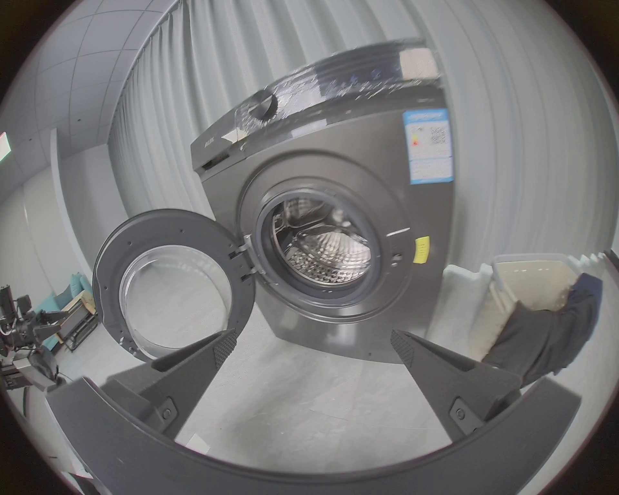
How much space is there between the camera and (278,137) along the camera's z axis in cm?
27.6

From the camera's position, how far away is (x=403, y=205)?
255 millimetres

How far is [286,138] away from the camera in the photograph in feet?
0.893

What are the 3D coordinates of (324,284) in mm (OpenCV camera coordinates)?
(45, 113, 513)

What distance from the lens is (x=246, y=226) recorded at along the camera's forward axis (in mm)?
442

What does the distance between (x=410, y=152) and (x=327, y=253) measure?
0.511 metres

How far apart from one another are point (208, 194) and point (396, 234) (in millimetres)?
498

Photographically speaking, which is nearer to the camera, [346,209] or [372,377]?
[346,209]

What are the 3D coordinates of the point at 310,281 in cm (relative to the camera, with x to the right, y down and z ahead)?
(0.3, 10.7, 52.7)

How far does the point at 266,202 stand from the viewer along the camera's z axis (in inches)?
14.48

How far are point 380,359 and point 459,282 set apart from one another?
636 millimetres

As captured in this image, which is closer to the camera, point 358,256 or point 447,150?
point 447,150

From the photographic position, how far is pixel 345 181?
0.281 metres

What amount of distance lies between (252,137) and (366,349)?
66.5 cm

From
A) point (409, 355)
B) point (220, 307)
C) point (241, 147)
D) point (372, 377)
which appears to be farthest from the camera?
point (372, 377)

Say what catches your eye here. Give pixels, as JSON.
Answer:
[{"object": "dark garment", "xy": [542, 335]}]

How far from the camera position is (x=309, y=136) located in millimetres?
256

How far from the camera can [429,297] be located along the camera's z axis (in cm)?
31.2
